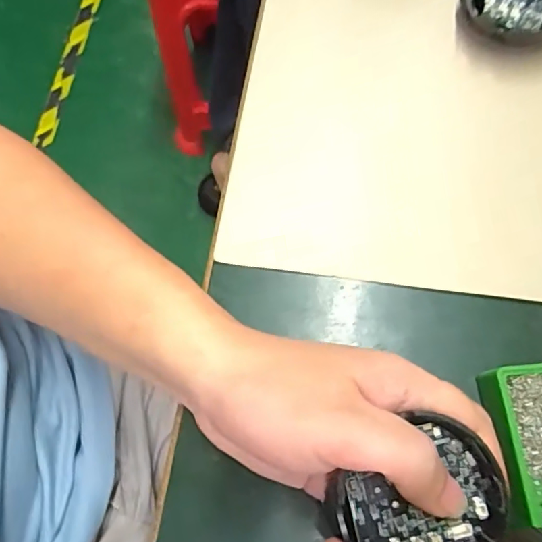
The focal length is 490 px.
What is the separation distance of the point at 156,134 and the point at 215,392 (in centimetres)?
113.7

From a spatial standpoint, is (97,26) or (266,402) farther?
(97,26)

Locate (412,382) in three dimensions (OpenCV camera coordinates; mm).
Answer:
(62, 49, 217)

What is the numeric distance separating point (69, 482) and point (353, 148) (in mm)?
341

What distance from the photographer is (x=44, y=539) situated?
1.070ft

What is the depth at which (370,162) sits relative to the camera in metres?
0.417

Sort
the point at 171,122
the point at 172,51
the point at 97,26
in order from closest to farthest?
1. the point at 172,51
2. the point at 171,122
3. the point at 97,26

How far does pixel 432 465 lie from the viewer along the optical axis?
19.0cm

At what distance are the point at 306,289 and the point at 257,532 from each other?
13.1 cm

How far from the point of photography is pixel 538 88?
1.071 feet

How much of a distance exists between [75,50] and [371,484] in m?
1.451

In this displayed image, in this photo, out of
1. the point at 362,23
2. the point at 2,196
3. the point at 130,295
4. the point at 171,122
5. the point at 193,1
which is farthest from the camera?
the point at 171,122

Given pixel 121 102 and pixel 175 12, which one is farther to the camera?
pixel 121 102

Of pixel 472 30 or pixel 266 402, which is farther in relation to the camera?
pixel 472 30

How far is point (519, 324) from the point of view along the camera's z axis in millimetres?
275

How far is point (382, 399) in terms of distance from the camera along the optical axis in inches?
8.10

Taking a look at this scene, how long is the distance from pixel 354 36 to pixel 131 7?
1.216 meters

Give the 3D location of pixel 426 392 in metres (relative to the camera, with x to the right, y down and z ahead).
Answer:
(0.069, 0.053, 0.217)

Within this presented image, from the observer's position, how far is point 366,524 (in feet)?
0.684

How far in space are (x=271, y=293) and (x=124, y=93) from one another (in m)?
1.143

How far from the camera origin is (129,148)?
1270 millimetres

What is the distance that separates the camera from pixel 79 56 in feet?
4.375

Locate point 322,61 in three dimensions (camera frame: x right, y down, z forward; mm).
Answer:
(45, -182, 421)
